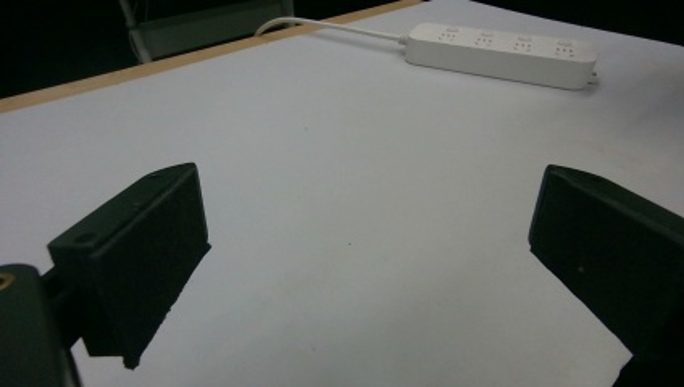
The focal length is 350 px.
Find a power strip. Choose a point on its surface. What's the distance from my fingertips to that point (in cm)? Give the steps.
Where the fingertips would meet: pixel (373, 199), depth ≈ 11.2 cm
Power strip: pixel (544, 60), depth ≈ 36.8 cm
Ahead = object depth − fingertip depth = 36.8 − 11.2 = 25.6 cm
Right of the fingertips ≈ 20.4 cm
Down from the fingertips ≈ -14.3 cm
Total distance = √(ahead² + right² + down²) = √(25.6² + 20.4² + (-14.3)²) = 35.7 cm
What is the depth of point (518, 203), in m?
0.247
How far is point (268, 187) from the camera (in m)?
0.268
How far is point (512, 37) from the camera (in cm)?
41.1
